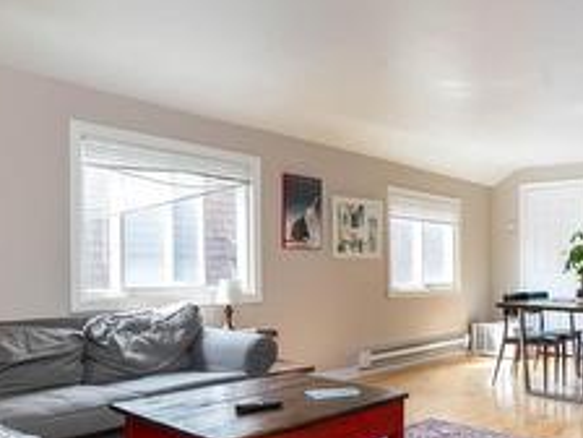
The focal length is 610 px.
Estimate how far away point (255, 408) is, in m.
2.53
